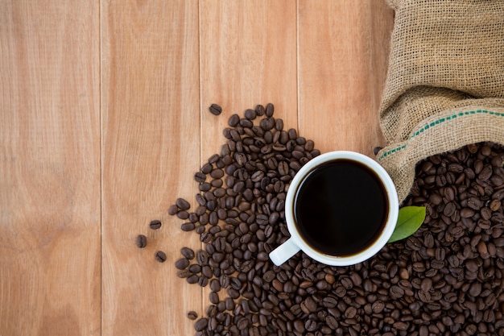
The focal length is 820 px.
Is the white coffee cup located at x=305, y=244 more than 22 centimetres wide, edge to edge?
No
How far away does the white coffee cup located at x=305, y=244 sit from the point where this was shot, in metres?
I'd say 0.646 metres.
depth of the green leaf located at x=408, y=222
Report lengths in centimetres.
Depth: 66.7 centimetres.
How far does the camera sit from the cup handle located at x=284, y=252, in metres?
I'd say 0.650 metres.
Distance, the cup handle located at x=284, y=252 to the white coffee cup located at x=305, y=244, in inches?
That's roughly 0.7 inches.
